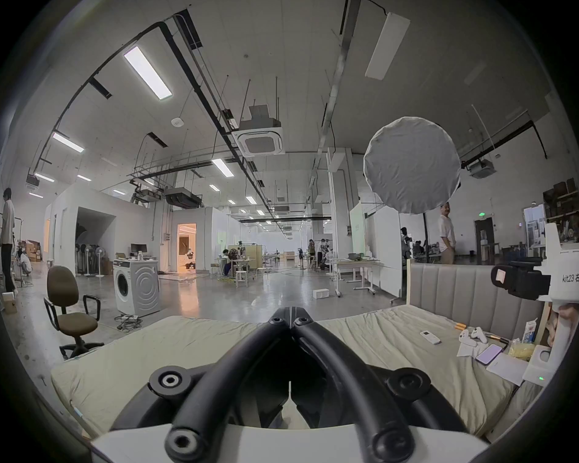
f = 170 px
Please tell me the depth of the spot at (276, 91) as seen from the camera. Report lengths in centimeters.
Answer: 362.1 centimeters.
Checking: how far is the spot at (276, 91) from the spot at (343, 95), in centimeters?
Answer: 178.9 centimeters.
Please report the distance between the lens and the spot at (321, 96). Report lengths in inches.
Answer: 149.4 inches.
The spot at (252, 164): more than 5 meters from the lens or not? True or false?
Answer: True.
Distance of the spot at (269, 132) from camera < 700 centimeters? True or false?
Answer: True.
